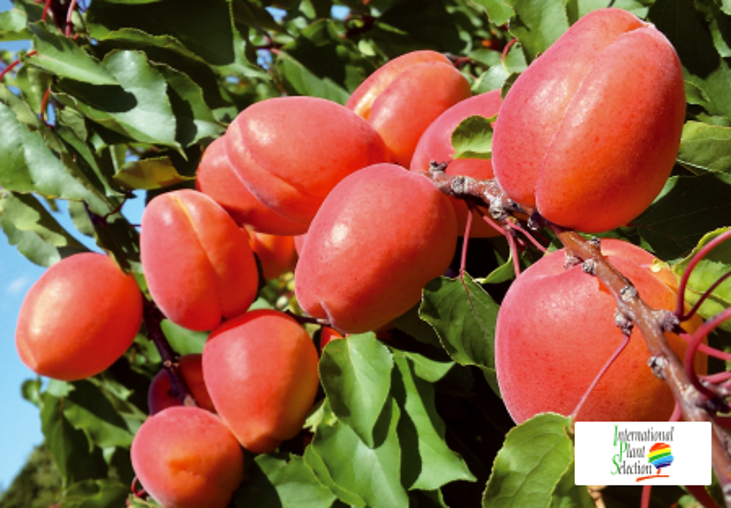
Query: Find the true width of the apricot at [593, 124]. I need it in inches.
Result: 1.9 in
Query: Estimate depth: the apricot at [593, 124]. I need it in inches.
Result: 9.0 in
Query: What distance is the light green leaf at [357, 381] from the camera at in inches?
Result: 11.8 in
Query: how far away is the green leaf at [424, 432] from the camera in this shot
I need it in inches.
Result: 12.1 in
